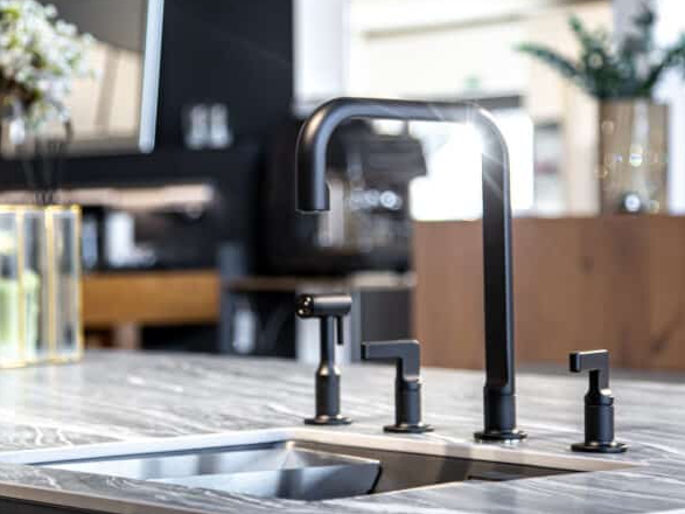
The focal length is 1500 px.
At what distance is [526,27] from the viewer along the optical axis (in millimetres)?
11631

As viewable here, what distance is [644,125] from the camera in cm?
345

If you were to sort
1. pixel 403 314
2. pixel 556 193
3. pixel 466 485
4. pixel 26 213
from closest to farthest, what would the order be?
pixel 466 485 → pixel 26 213 → pixel 403 314 → pixel 556 193

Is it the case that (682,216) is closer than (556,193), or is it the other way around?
(682,216)

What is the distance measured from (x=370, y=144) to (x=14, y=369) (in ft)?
15.1

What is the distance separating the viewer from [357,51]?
41.9 feet

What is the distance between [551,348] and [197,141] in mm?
4429

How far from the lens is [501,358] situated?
1367mm

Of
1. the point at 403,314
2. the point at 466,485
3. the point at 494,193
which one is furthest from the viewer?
the point at 403,314

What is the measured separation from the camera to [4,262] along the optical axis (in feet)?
7.65

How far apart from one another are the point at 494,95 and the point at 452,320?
27.6 feet

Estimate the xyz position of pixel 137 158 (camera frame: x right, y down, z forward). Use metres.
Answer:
(-1.04, -0.50, 7.60)

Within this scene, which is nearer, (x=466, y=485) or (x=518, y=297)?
(x=466, y=485)

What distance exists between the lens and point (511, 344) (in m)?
1.37

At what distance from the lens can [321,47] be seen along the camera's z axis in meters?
7.58

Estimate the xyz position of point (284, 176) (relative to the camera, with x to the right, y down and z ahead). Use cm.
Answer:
(-29, -39, 732)

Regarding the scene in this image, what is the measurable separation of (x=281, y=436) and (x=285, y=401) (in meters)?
0.28

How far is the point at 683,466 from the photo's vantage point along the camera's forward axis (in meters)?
1.25

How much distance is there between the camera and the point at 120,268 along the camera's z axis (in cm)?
714

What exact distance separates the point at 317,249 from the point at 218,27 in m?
1.37

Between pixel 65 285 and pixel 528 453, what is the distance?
1218mm

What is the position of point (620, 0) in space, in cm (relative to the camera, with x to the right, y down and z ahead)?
(85, -79, 463)

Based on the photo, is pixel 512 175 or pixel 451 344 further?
pixel 451 344
